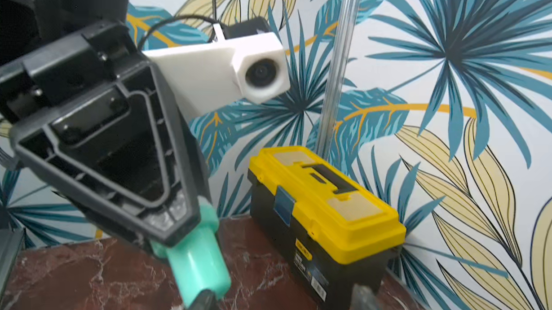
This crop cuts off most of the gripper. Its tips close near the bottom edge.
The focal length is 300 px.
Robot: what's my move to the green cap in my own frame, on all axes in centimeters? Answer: Left 3.2 cm, up 0.0 cm, forward 1.5 cm
